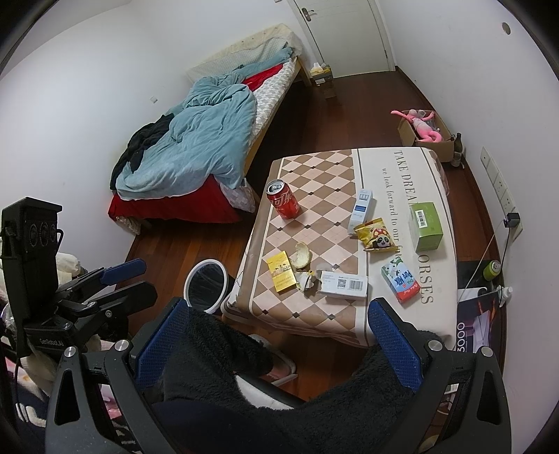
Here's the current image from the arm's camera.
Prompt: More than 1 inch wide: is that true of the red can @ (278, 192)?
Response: Yes.

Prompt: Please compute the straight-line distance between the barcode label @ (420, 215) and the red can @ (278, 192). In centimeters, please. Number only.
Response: 34.7

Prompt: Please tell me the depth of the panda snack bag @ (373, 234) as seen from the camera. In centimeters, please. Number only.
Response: 44.5

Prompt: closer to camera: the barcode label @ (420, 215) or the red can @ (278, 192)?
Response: barcode label

